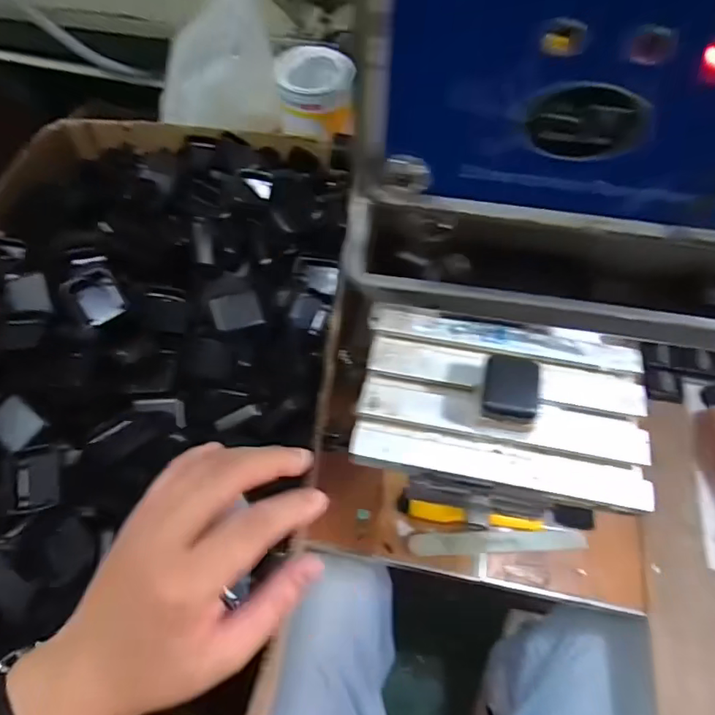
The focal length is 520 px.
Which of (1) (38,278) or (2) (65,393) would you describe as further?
(1) (38,278)

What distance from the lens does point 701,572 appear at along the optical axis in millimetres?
502

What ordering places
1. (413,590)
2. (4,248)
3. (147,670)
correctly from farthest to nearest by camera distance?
(413,590)
(4,248)
(147,670)

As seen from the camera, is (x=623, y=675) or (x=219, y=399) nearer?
(x=219, y=399)

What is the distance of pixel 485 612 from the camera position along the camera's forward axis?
1.161m

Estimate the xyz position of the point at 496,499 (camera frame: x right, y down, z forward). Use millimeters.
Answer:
(106, 108, 393)

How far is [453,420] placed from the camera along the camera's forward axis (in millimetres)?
352

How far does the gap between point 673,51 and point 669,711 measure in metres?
0.568

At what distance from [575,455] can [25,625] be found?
402mm

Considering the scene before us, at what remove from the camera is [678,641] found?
48.1cm

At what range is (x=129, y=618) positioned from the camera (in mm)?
250

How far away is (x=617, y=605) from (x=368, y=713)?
0.267 m

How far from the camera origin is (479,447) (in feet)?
1.171

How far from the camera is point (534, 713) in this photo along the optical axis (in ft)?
1.774

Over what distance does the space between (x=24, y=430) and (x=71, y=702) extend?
0.211 m

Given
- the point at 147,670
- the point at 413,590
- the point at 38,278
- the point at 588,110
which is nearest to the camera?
the point at 588,110

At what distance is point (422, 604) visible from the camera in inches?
45.73

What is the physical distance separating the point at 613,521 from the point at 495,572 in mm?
136

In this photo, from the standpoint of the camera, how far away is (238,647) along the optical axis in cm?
27.4

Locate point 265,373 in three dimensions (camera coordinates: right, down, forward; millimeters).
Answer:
(-82, 14, 457)

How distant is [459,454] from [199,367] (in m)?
0.240

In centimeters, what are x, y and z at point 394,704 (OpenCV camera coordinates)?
(6.9, 64.8, 96.4)

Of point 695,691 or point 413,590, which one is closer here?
point 695,691
